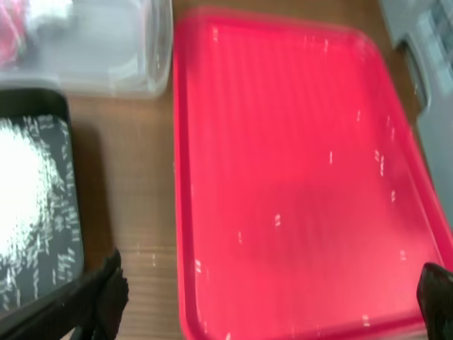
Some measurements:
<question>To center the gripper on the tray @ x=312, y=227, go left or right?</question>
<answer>For the tray @ x=312, y=227, it's right.</answer>
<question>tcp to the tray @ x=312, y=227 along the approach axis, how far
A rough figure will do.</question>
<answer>Looks like 19 centimeters.</answer>
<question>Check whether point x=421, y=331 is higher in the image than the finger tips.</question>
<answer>No.</answer>
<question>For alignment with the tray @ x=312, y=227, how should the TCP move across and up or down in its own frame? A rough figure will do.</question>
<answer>It's 4 centimeters right and 12 centimeters down in the gripper's frame.</answer>
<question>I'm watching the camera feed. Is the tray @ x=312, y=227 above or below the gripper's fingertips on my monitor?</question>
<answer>In the 2D image, the tray @ x=312, y=227 is above the gripper's fingertips.</answer>
